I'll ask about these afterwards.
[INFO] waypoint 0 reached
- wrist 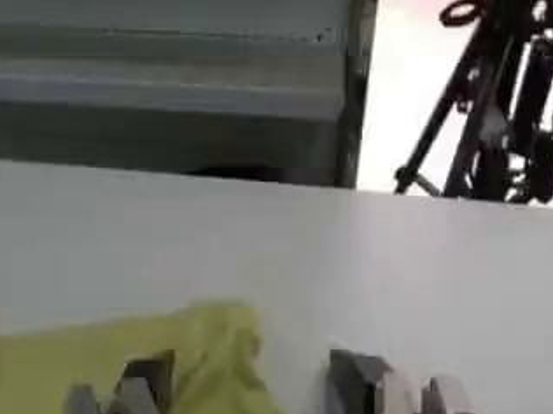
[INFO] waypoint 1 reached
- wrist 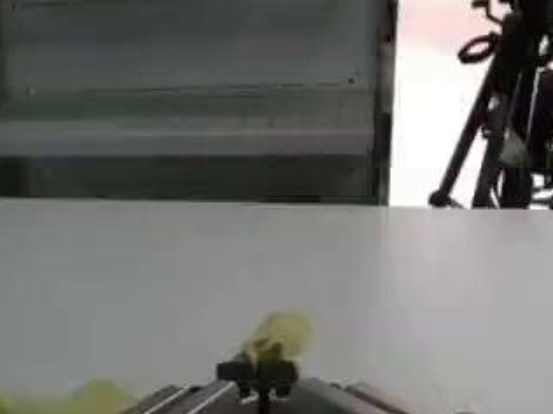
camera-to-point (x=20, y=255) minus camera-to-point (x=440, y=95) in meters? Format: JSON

{"estimate_m": -0.841}

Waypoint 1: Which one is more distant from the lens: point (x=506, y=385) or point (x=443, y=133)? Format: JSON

{"estimate": "point (x=443, y=133)"}

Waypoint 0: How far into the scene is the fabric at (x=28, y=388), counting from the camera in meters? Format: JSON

{"estimate_m": 0.207}

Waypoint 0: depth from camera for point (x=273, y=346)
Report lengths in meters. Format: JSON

{"estimate_m": 0.238}

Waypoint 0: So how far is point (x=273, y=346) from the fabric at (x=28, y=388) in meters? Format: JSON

{"estimate_m": 0.097}

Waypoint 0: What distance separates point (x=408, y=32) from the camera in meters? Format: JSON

{"estimate_m": 1.143}

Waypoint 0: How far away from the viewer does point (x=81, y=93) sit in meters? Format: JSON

{"estimate_m": 0.869}

